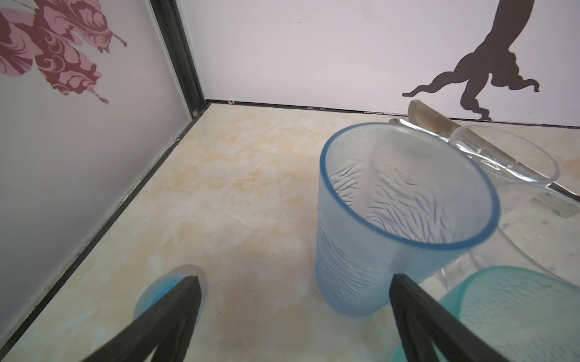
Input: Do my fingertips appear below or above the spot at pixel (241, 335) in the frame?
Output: above
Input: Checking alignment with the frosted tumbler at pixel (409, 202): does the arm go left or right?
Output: right
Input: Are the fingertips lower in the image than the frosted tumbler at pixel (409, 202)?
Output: yes
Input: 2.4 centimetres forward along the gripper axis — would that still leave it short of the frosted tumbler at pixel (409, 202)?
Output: yes
